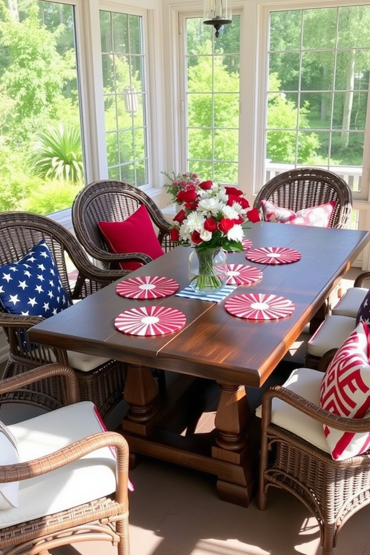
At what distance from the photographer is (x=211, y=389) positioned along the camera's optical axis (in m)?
3.05

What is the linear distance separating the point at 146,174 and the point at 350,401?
3.85 m

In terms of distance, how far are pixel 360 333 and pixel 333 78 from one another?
336 cm

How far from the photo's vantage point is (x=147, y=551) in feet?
7.01

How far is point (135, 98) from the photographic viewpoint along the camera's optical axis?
5044mm

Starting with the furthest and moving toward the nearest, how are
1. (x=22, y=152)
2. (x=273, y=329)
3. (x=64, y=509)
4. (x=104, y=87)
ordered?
(x=104, y=87) > (x=22, y=152) > (x=273, y=329) > (x=64, y=509)

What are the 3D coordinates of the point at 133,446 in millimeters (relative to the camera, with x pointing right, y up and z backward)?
(-227, -745, -2546)

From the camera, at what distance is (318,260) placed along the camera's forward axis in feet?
9.78

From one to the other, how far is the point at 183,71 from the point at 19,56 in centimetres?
190

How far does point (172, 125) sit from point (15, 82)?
76.3 inches

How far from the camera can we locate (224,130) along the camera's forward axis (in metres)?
5.30

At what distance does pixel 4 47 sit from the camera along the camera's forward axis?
3613 millimetres

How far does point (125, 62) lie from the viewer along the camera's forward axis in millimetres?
4824

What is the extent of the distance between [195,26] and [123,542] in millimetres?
4513

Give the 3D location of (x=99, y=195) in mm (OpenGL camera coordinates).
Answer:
(-557, 536, -3768)

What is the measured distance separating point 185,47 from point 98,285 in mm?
2916

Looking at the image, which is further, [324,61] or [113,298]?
[324,61]

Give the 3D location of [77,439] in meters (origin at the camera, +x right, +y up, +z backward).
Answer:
(-0.36, -0.55, -1.96)

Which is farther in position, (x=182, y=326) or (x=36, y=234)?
(x=36, y=234)

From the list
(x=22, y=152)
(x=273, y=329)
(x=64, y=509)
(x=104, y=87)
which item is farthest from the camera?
(x=104, y=87)

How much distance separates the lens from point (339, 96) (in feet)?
16.0

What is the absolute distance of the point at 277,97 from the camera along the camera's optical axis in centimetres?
506

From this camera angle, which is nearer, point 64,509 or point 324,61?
point 64,509
